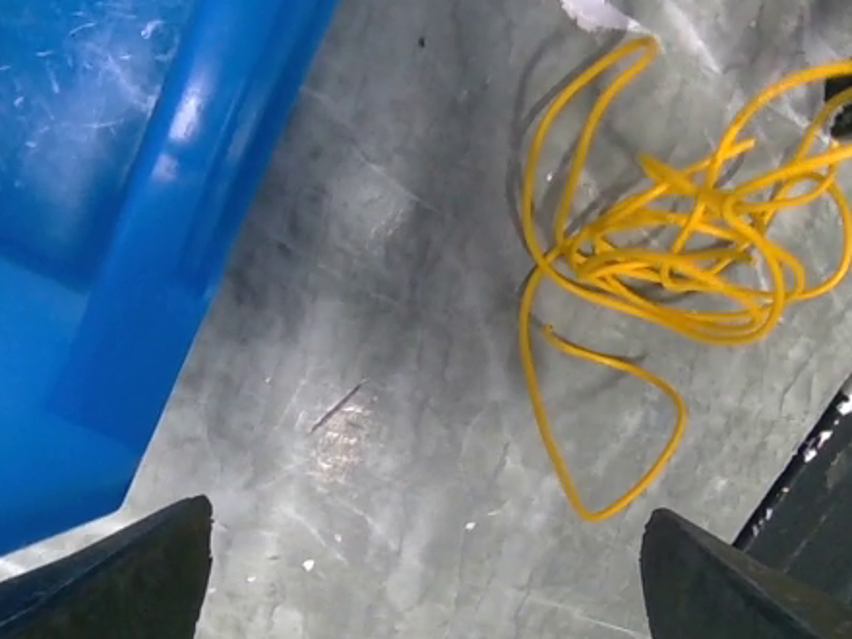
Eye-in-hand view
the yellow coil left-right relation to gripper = right
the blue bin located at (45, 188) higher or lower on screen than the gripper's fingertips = higher
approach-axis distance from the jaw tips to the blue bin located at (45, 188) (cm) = 5
